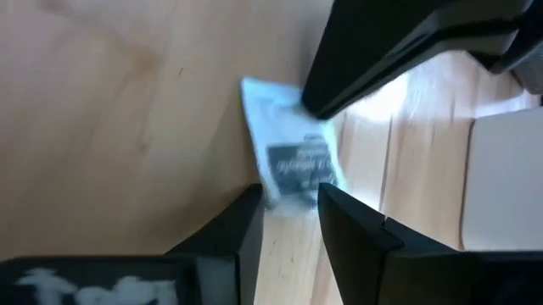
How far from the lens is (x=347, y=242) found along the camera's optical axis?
0.255 feet

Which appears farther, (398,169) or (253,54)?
(398,169)

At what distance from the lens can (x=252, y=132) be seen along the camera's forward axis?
105 millimetres

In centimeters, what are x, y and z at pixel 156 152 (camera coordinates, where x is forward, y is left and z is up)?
(8.6, 3.6, 0.0)

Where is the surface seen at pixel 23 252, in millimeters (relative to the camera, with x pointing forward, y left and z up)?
(68, 61, -25)

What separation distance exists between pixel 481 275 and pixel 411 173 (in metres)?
0.156

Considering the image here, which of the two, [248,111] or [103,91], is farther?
[248,111]

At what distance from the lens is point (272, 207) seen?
4.35 inches

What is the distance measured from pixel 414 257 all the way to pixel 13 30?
102mm

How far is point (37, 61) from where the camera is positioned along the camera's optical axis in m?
0.069

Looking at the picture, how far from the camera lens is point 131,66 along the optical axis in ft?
0.270

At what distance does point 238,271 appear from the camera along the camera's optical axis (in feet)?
0.198

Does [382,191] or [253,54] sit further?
[382,191]

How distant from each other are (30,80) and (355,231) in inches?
3.59

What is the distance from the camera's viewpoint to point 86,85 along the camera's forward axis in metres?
0.076

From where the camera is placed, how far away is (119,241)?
0.080 m

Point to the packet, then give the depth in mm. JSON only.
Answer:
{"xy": [288, 161], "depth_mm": 114}

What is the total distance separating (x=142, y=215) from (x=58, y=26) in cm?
5.6
